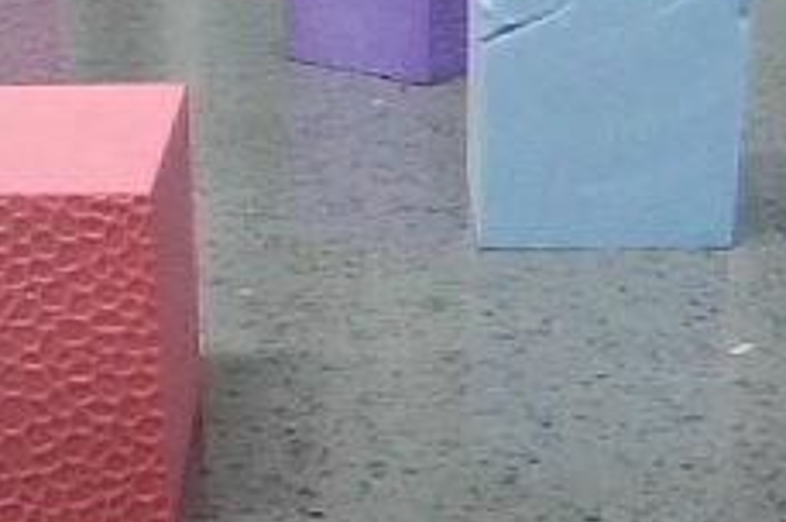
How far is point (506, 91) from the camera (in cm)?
37.7
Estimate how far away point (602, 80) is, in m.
0.376
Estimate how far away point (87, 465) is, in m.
0.260
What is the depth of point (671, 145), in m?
0.381
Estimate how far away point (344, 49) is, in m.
0.542
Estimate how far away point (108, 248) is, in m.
0.247
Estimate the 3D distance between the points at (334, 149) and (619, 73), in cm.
19.8
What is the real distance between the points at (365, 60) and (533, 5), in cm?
17.3
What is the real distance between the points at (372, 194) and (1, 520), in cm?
30.8
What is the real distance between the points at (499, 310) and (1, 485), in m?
0.167
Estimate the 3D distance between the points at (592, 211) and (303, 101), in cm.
19.4
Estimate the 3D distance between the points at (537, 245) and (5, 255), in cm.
17.0
